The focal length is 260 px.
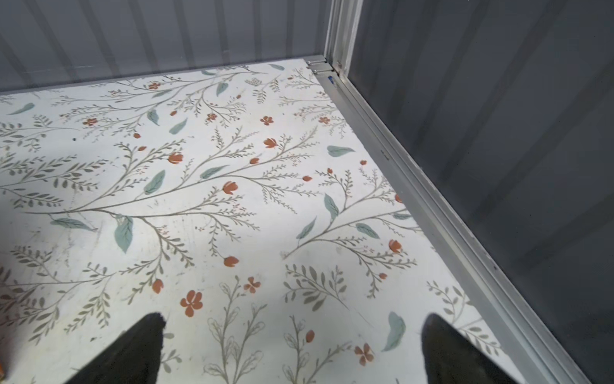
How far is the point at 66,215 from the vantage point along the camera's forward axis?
227mm

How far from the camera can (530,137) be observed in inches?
8.96

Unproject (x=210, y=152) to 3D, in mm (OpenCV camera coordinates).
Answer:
(-110, -42, 288)

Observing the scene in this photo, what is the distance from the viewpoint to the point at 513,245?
26.0 cm

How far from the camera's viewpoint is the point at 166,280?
205 millimetres

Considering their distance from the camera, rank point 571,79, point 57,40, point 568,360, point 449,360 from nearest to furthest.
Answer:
point 449,360, point 571,79, point 568,360, point 57,40

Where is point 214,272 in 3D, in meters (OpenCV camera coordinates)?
(-0.076, 0.061, 0.212)

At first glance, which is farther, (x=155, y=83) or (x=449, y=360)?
(x=155, y=83)

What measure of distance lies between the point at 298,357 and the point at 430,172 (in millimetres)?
253

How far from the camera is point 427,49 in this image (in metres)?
0.302

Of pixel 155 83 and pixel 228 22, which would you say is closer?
pixel 155 83

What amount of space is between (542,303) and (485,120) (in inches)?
6.28

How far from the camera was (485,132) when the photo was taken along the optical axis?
0.860 feet

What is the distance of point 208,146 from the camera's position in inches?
11.54

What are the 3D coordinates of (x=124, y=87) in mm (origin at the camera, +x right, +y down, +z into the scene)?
(-254, -137, 344)

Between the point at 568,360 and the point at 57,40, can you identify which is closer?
the point at 568,360

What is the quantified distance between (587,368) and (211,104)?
435 mm

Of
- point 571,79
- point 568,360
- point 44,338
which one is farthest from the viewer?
point 568,360

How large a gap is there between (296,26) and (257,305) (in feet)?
1.347

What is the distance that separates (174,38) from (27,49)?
188 millimetres

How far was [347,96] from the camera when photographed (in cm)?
40.2

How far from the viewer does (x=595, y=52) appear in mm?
180

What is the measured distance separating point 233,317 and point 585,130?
0.932 feet
